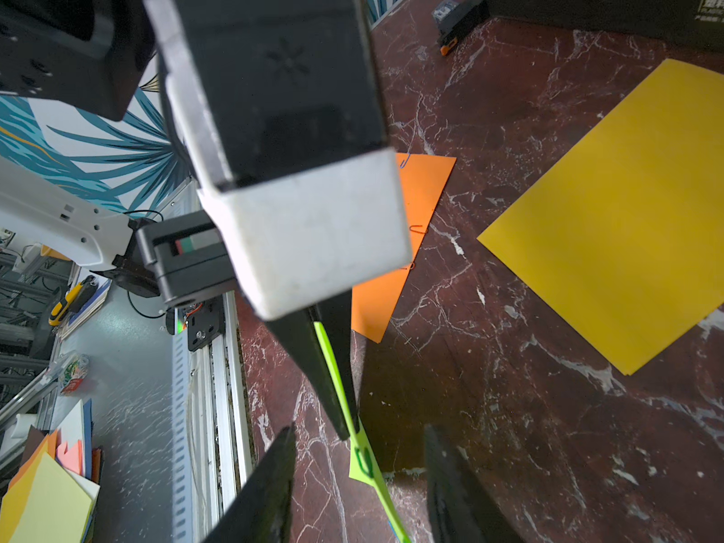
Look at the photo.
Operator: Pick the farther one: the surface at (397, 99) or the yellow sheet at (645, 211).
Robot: the surface at (397, 99)
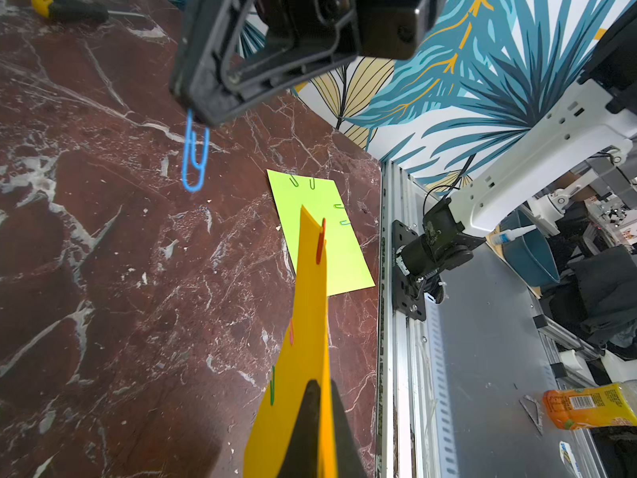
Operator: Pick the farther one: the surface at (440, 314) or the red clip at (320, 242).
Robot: the surface at (440, 314)
